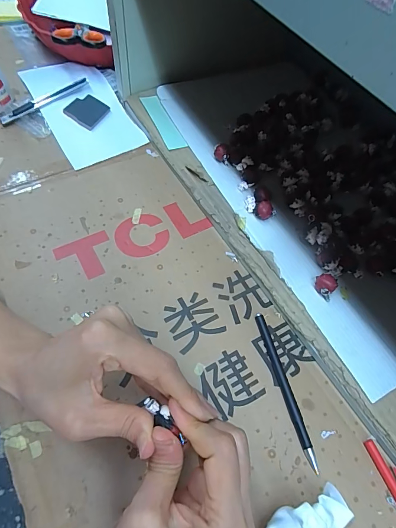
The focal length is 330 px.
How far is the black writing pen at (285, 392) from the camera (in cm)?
29.9
